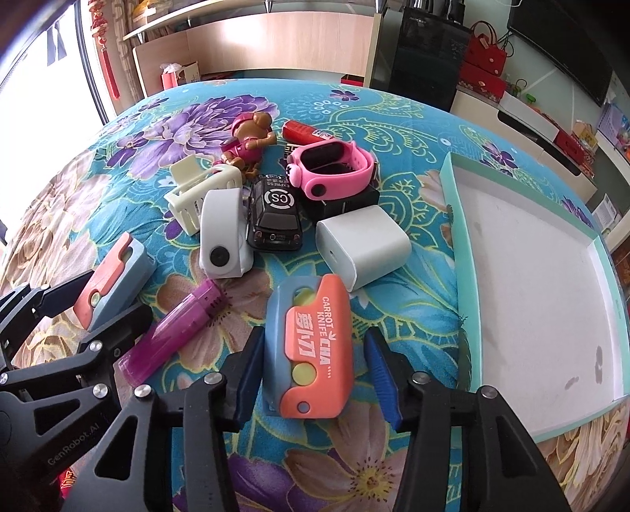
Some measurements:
Between the black toy car near column 275, row 220 and the red tube near column 305, row 134, the one that lies farther from the camera is the red tube.
The span of the white charger cube near column 362, row 244 from edge to edge is 4.9 cm.
The camera is separated from the purple lighter near column 173, row 331 by 11.2 cm.
The estimated depth of the printed carrot knife near column 308, row 350 from the camera is 9.8 cm.
